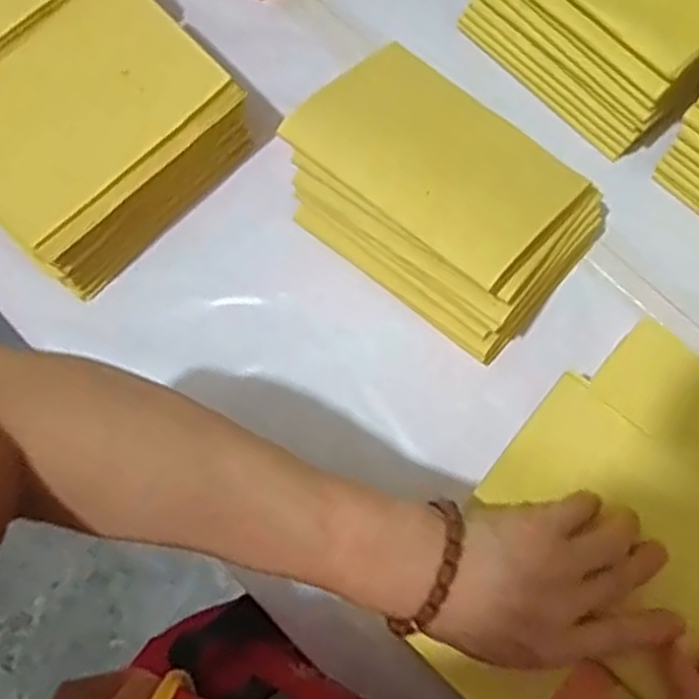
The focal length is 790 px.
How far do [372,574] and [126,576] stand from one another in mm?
1168

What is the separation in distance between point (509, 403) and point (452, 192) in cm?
15.9

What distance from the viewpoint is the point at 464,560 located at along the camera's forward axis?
1.216ft

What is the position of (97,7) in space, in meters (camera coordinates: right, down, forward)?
(-0.163, -0.223, 0.524)

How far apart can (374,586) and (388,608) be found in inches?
0.48

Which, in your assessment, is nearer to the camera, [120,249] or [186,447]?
[186,447]

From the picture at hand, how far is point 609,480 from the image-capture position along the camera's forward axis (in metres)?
0.43

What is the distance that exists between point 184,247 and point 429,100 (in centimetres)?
21.0

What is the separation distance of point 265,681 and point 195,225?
30.8 cm

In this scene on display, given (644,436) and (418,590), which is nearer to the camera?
(418,590)

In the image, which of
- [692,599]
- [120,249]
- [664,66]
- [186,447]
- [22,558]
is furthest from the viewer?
[22,558]

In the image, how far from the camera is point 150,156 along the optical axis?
511mm

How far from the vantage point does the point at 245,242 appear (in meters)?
0.58

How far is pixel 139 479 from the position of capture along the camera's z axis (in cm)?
34.2

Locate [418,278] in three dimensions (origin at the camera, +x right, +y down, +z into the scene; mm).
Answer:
(43, -44, 484)

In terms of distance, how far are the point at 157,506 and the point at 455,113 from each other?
0.954ft

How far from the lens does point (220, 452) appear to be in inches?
13.69

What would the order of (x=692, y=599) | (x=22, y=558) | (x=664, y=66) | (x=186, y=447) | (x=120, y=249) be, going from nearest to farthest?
(x=186, y=447) < (x=692, y=599) < (x=664, y=66) < (x=120, y=249) < (x=22, y=558)

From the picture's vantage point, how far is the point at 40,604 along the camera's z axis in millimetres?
1438

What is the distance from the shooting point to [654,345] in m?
0.45

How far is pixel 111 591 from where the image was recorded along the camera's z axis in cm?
143.1

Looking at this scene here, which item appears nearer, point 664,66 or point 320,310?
point 664,66

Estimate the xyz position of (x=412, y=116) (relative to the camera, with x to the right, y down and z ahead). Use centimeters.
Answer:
(3.9, -14.4, 48.0)
